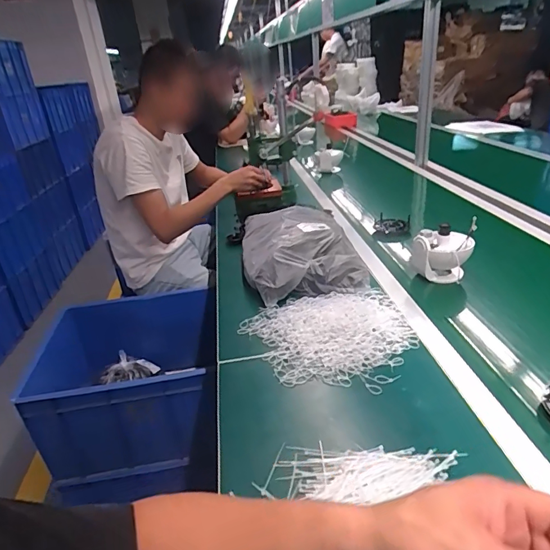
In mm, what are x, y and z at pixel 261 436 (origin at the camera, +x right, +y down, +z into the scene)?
(-19, 228, 597)

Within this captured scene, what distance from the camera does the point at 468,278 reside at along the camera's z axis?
0.878 m

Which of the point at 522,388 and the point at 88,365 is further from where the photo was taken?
the point at 88,365

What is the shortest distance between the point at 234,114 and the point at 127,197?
1469 millimetres

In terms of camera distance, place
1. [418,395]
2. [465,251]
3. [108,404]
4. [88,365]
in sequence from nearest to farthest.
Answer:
[418,395], [465,251], [108,404], [88,365]

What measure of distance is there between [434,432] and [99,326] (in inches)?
39.85

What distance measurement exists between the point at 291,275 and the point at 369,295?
0.534 feet

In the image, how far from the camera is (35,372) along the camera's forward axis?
4.005 feet

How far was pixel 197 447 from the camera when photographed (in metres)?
1.007

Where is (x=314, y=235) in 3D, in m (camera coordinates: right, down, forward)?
(0.089, -0.087, 0.944)

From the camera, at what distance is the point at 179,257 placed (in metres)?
1.467

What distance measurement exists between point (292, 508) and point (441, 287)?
2.252 feet

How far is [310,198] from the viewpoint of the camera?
1472 mm

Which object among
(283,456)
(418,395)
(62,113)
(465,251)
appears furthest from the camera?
(62,113)

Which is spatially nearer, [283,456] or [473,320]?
[283,456]

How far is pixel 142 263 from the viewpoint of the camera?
1.415 meters

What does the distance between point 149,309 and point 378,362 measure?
2.648 feet

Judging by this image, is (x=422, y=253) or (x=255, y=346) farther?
(x=422, y=253)

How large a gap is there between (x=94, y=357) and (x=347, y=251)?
2.792 ft

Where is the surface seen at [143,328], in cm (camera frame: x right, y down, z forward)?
(-40.1, 16.3, 128.4)

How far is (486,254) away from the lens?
0.866 metres

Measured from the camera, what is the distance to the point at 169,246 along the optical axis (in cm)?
140.4

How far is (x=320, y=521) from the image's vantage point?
0.289m
